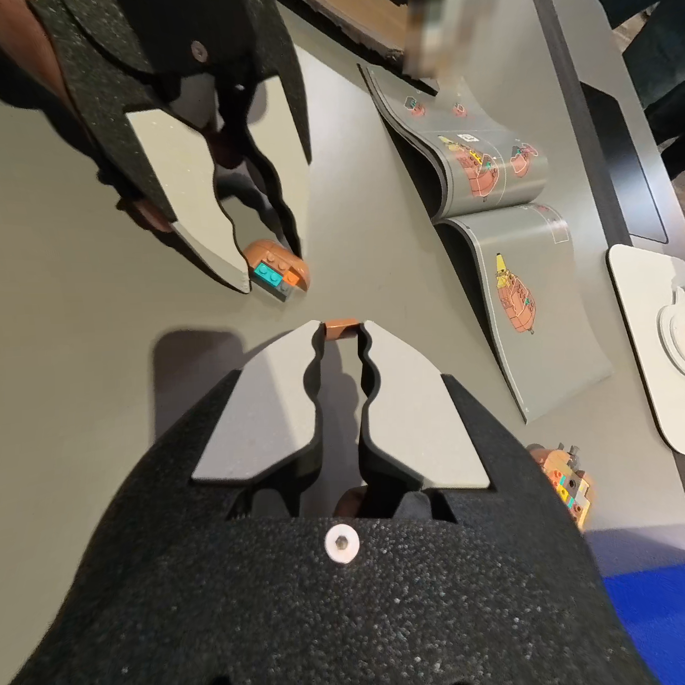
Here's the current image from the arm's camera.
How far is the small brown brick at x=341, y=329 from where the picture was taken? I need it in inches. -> Maybe 5.5 in.
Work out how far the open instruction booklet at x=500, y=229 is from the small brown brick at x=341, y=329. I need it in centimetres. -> approx 18.8 cm
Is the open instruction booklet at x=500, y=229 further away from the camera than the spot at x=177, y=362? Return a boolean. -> True
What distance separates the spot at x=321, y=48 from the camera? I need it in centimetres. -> Close to 26.4 cm.
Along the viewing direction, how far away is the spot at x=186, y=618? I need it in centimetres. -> Approximately 4.1 cm.
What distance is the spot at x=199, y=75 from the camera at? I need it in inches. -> 5.3 in.
